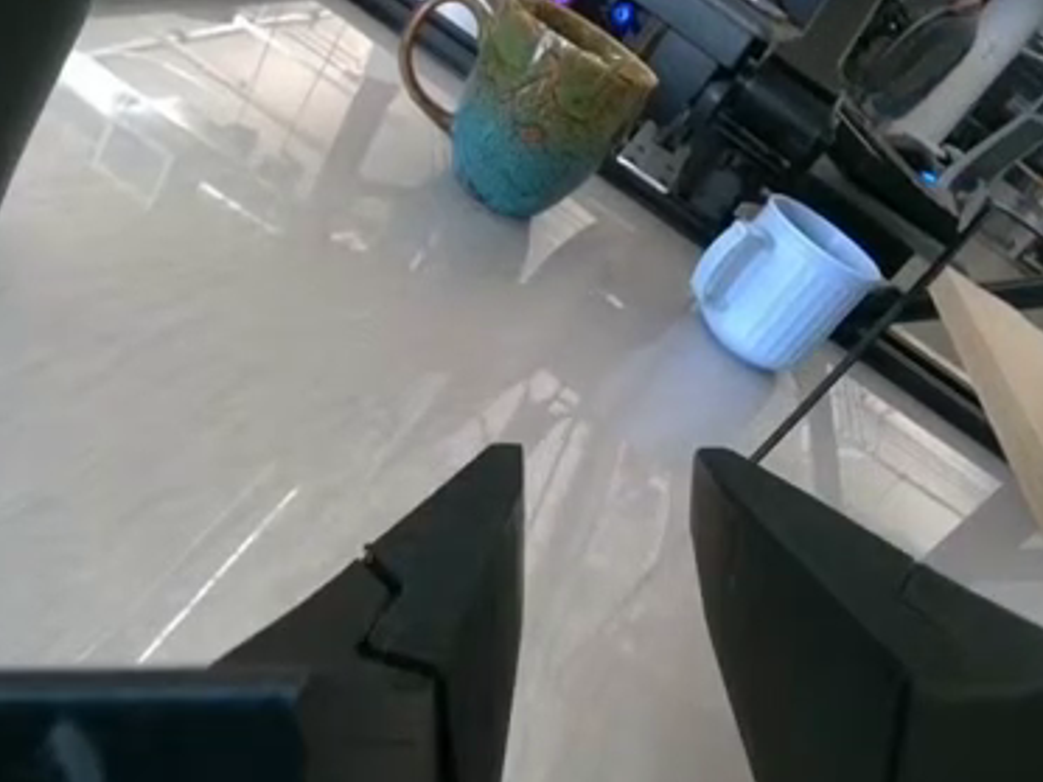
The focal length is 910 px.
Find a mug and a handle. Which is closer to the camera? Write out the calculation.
Mug: pixel (556, 93), depth: about 51.0 cm
Handle: pixel (719, 273), depth: about 58.1 cm
Depths: 51.0 < 58.1
Closer: mug
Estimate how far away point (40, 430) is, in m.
0.267
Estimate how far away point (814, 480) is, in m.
0.511
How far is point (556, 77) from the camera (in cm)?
50.5
